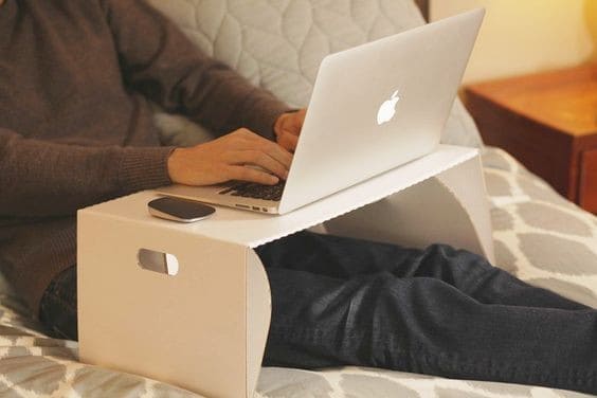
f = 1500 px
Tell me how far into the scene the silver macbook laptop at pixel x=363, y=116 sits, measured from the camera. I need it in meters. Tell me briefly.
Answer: Roughly 1.72 m from the viewpoint.
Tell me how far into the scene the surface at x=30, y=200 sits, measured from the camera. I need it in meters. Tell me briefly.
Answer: Roughly 1.92 m from the viewpoint.
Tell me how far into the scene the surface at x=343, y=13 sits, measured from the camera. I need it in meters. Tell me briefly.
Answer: Roughly 2.37 m from the viewpoint.
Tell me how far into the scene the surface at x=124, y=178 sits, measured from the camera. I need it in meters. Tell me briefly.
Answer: Roughly 1.86 m from the viewpoint.
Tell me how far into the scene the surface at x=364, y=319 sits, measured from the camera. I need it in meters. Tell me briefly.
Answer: Roughly 1.76 m from the viewpoint.
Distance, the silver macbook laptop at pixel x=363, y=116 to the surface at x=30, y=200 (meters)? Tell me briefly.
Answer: Somewhere around 0.47 m.
